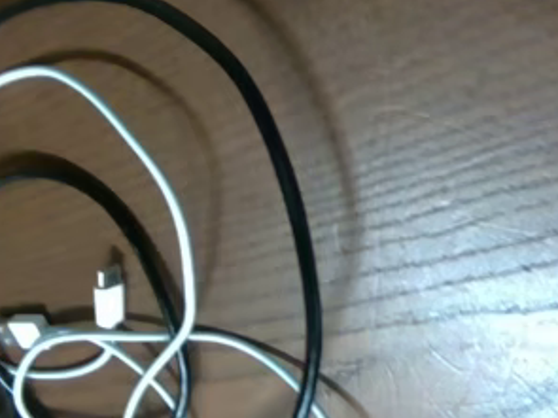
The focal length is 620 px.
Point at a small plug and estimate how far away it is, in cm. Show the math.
Position in the image: (108, 292)
Edges: (109, 267), (109, 328)
Size in pixels = 328 - 267 = 61 px
Real size ~ 2.2 cm
Distance = focal length * real size / size in pixels = 620 * 2.2 / 61 = 22.4 cm
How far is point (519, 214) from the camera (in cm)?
17.1
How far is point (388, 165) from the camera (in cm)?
17.7
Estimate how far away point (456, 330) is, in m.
0.19
